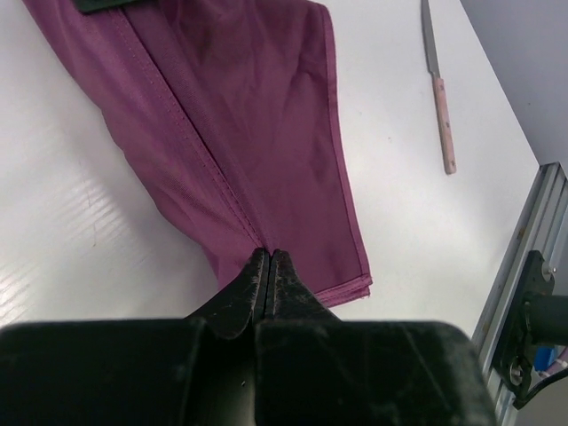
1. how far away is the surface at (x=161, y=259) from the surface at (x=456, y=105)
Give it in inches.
approx. 16.0 inches
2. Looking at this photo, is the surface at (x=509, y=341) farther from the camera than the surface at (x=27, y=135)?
yes
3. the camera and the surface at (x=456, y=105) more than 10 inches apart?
yes
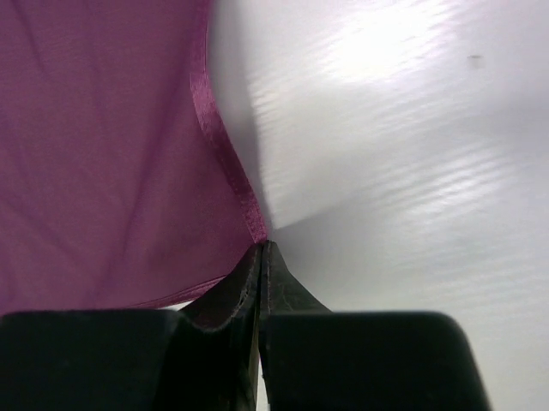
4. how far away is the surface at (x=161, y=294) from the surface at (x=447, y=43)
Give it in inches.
approx. 6.6 inches
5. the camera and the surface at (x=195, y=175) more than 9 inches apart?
no
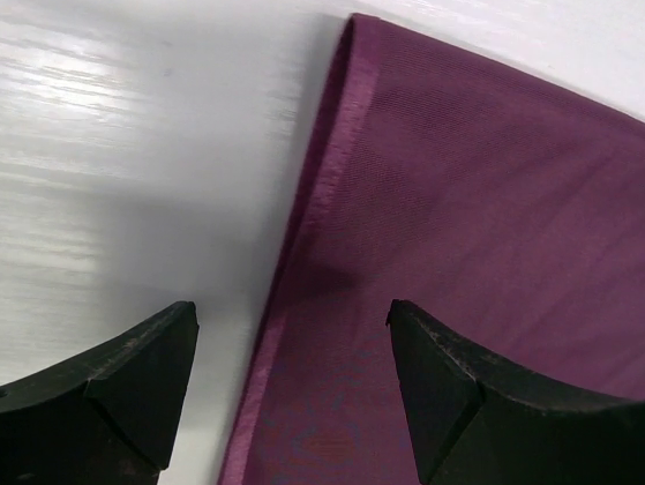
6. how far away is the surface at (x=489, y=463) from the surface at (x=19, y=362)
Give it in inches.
approx. 5.5 inches
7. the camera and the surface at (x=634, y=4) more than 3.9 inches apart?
yes
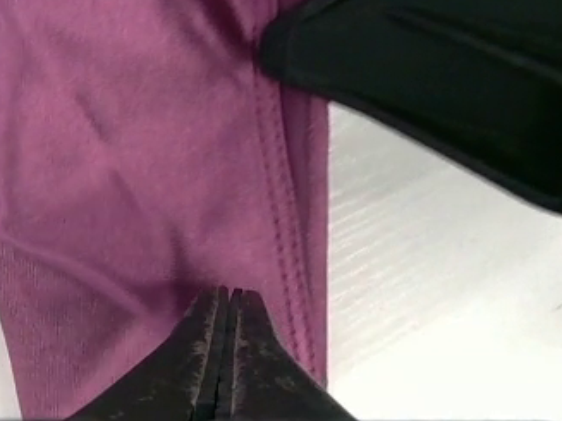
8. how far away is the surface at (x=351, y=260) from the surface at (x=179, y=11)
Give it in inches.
approx. 3.5 inches
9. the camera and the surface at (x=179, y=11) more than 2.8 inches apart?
yes
